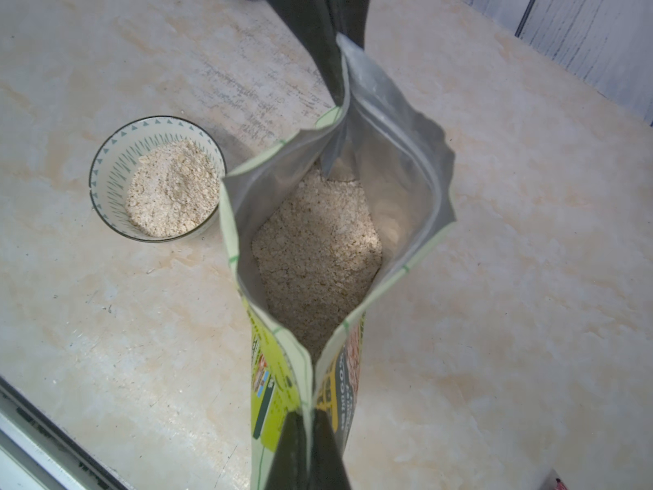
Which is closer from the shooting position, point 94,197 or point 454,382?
point 94,197

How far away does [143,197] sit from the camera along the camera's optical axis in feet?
0.818

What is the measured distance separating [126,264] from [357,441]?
28.1cm

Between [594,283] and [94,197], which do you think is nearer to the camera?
[94,197]

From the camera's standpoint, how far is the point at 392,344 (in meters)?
0.283

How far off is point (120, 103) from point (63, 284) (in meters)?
0.200

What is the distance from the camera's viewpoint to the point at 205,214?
253mm

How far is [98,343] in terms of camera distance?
0.247 meters

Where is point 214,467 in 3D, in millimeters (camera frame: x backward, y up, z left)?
(-234, -187, 102)

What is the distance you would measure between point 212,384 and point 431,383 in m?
0.216

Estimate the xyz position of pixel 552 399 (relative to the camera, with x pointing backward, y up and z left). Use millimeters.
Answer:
(-290, -150, -235)

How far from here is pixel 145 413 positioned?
0.237 meters

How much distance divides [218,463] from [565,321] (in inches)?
15.20

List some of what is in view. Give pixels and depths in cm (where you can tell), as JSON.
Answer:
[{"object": "pouch", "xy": [285, 382]}, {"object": "bowl", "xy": [107, 170], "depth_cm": 23.9}]

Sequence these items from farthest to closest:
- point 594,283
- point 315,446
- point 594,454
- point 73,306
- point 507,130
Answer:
point 507,130 > point 594,283 > point 594,454 > point 73,306 > point 315,446

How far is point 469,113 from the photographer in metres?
0.375

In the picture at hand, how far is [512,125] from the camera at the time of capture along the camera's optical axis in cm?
37.9

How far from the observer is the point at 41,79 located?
30.8 cm
